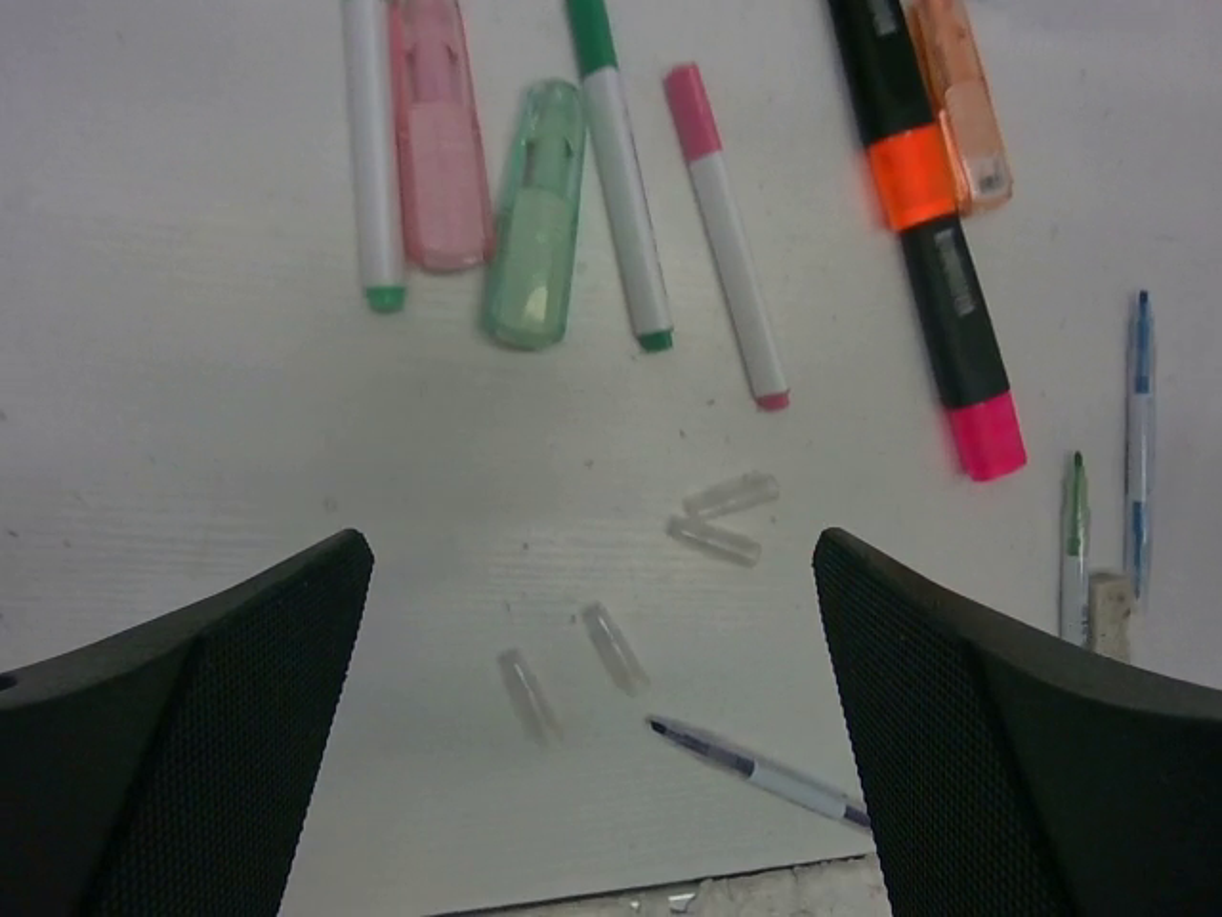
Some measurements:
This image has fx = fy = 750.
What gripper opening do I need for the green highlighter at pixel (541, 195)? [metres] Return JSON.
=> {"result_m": 0.025}
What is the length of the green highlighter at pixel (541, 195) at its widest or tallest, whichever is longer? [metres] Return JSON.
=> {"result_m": 0.086}
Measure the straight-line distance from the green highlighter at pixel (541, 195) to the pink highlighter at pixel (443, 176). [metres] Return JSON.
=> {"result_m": 0.031}
